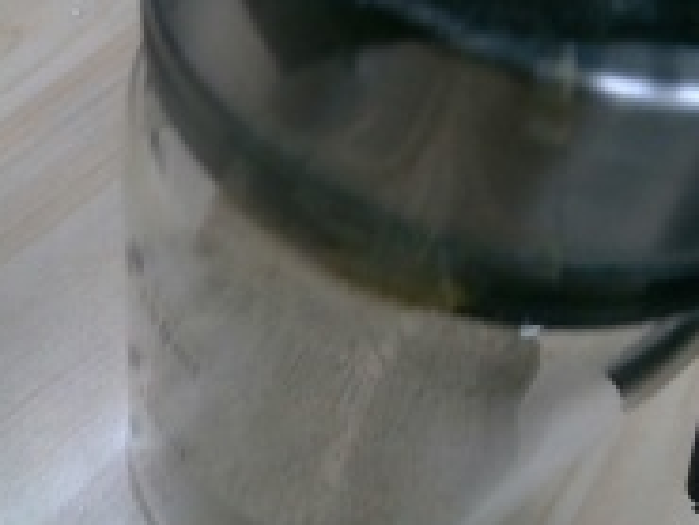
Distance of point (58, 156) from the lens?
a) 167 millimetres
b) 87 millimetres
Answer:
a
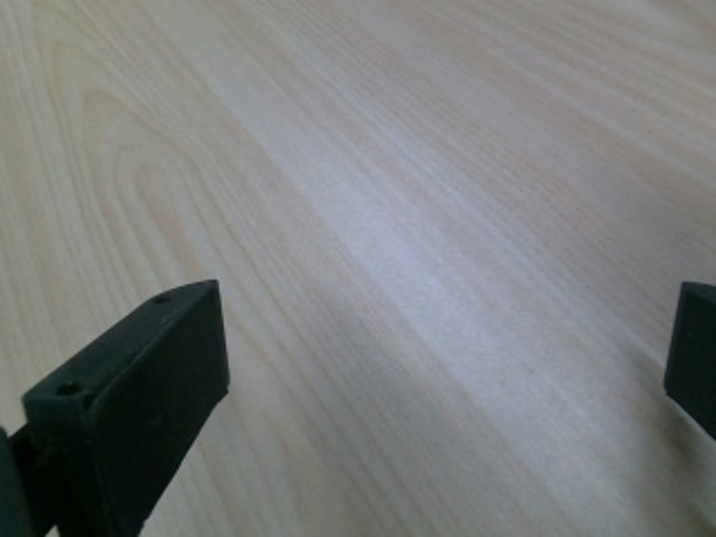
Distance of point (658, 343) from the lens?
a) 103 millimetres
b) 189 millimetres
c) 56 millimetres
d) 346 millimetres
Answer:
a
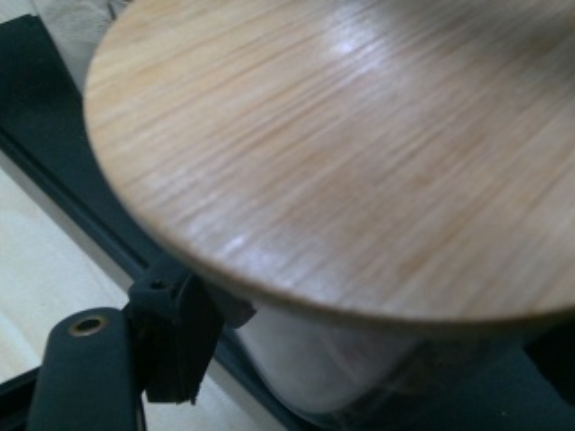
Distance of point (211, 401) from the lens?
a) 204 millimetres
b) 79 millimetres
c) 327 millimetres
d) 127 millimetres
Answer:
d
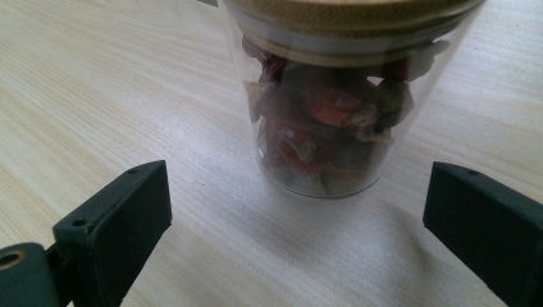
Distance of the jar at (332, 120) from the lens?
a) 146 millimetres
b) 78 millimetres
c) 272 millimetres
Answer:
b
